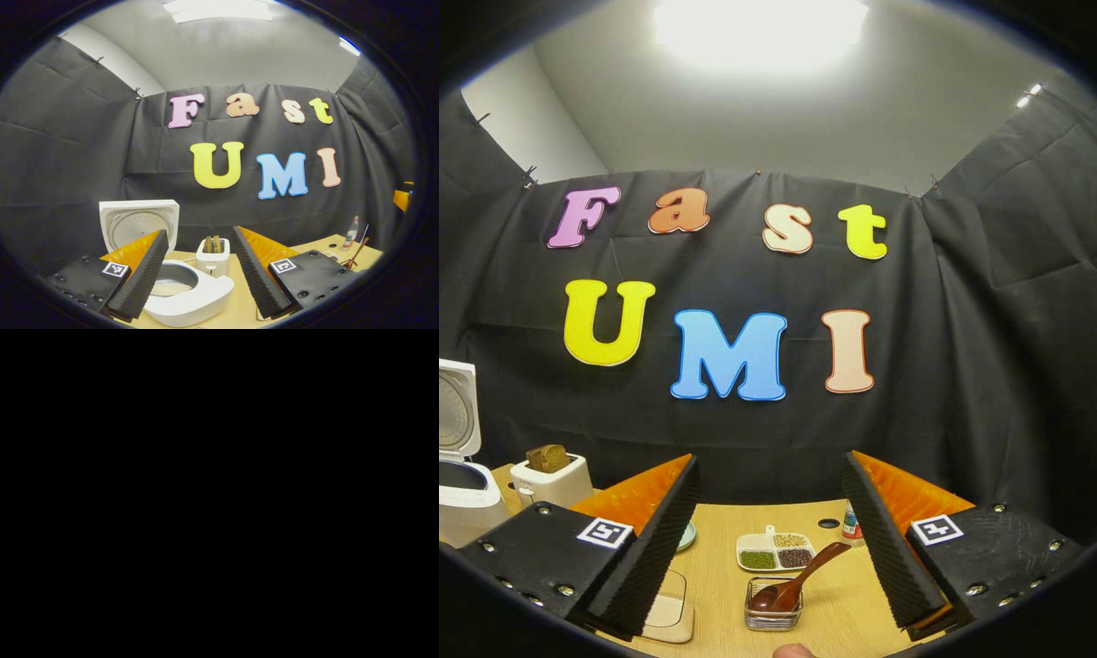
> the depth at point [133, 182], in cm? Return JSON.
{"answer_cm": 96.6}
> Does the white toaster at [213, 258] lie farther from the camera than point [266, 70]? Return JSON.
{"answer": false}
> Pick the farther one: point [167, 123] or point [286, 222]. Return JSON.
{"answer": "point [167, 123]"}
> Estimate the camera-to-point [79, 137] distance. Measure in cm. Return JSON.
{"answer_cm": 56.2}
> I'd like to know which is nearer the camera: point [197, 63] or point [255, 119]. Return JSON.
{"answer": "point [255, 119]"}
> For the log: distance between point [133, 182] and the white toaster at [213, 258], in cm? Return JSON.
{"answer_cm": 85.5}
